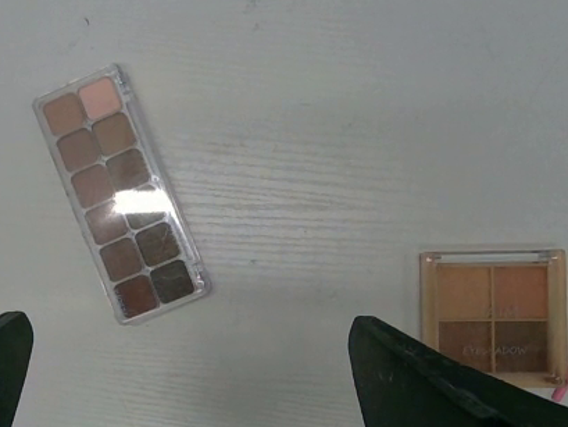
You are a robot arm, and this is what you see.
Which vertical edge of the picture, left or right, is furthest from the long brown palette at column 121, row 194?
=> right
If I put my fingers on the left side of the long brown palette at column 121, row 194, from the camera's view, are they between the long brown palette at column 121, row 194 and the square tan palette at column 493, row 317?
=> no
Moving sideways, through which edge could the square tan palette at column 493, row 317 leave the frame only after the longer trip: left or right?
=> left
